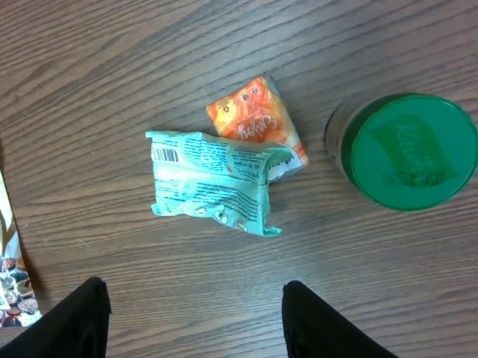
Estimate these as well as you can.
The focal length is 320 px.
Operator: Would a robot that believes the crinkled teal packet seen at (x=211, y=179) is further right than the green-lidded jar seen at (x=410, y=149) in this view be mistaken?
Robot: Yes.
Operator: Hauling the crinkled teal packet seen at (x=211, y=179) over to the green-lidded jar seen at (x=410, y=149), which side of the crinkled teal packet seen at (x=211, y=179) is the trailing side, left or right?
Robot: Left.
